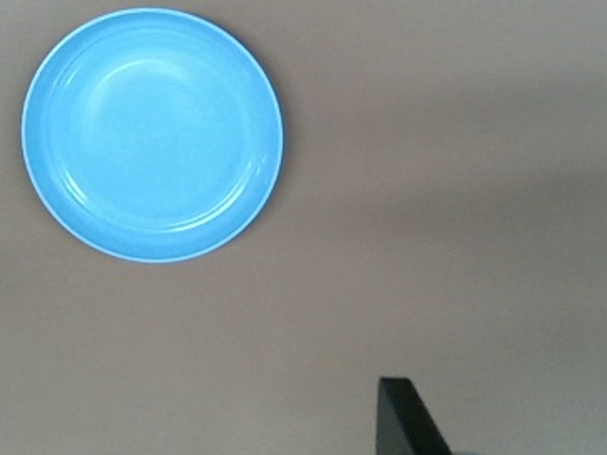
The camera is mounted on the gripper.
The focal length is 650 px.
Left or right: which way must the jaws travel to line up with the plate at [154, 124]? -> Left
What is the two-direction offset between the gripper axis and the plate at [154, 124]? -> 5 centimeters left and 4 centimeters up
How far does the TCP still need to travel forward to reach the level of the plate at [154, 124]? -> 35 centimeters
